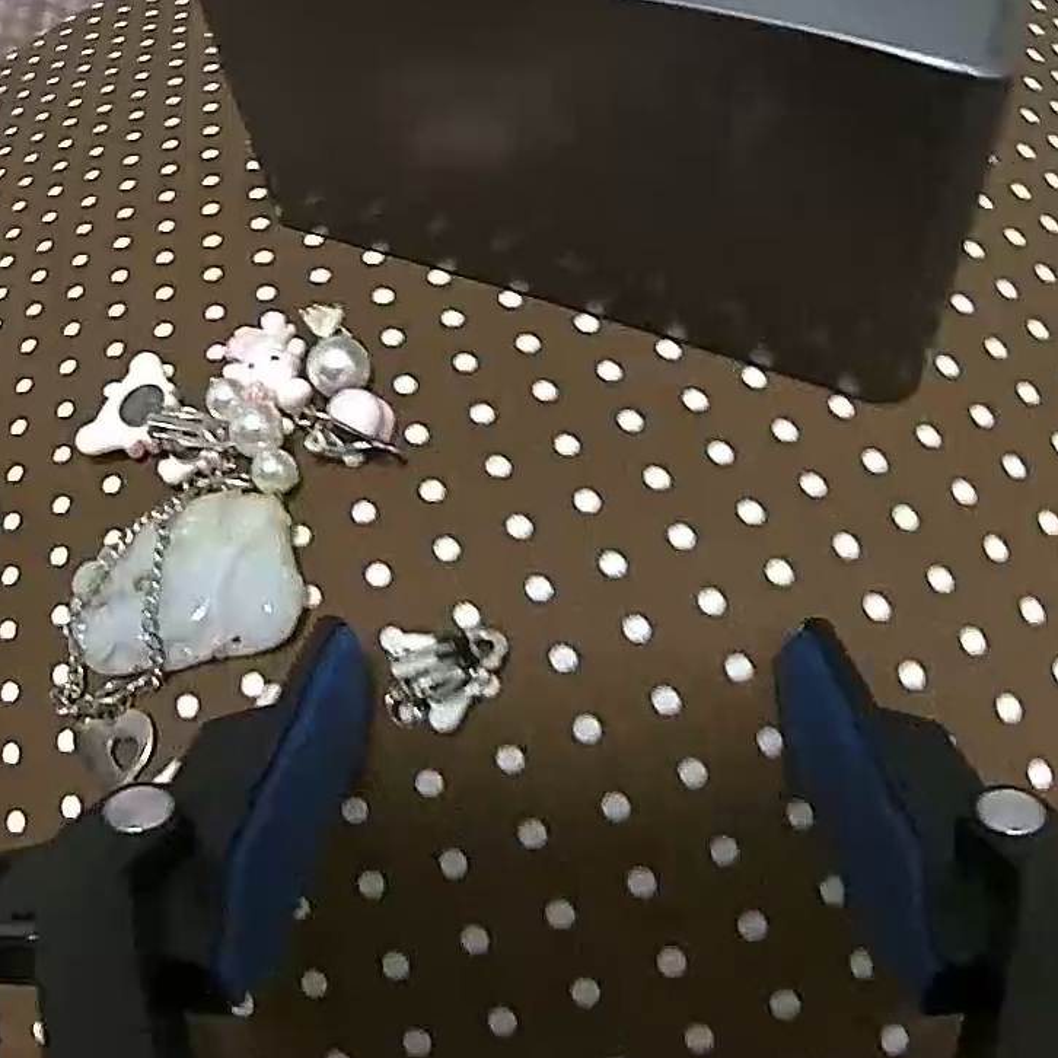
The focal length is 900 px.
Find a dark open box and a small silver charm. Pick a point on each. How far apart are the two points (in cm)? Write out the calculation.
Dark open box: pixel (631, 91), depth ≈ 12.4 cm
Small silver charm: pixel (445, 674), depth ≈ 12.5 cm
Difference in the image plane ≈ 8.8 cm
Depth difference = 12.5 - 12.4 = 0.1 cm
Straight-line distance = sqrt(difference in the image plane^2 + depth difference^2) = sqrt(8.8^2 + 0.1^2) = 8.8 cm
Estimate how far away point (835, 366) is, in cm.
14.9
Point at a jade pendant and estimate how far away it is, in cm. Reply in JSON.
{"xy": [209, 593], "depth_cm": 12.9}
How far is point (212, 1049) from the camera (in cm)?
9.4
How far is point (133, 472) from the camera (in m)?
0.154
